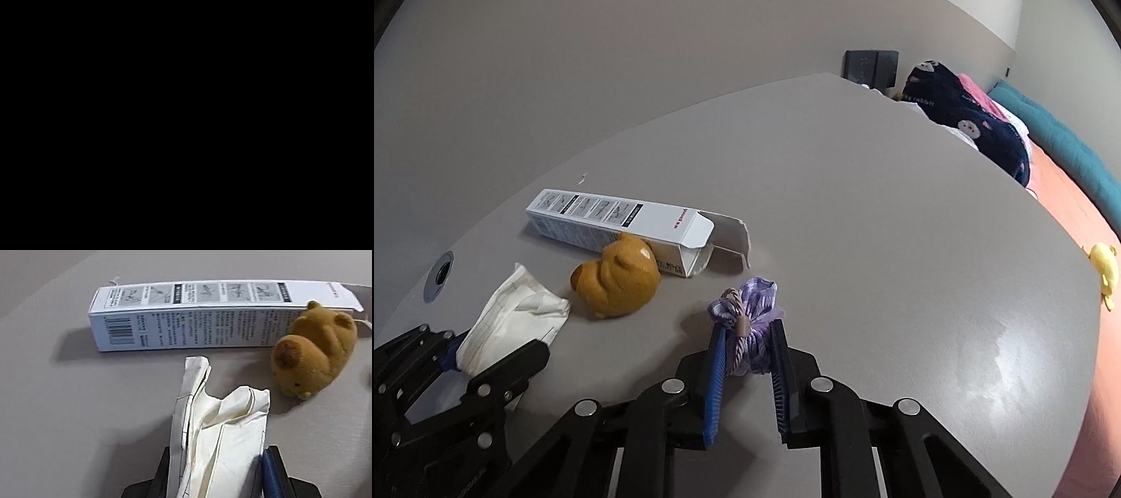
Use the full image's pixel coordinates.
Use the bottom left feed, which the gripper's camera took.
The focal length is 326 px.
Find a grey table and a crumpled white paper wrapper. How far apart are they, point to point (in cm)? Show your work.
Grey table: at (10, 392), depth ≈ 15.3 cm
Crumpled white paper wrapper: at (220, 439), depth ≈ 10.9 cm
Gap across the image ≈ 11.8 cm
Depth gap = 15.3 - 10.9 = 4.4 cm
Distance = √(gap across the image² + depth gap²) = √(11.8² + 4.4²) = 12.6 cm
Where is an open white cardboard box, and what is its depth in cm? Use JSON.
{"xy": [210, 313], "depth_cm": 15.8}
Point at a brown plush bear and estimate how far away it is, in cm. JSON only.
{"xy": [315, 350], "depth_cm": 13.4}
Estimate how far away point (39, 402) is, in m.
0.151
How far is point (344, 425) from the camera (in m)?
0.147
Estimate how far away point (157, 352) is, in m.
0.173
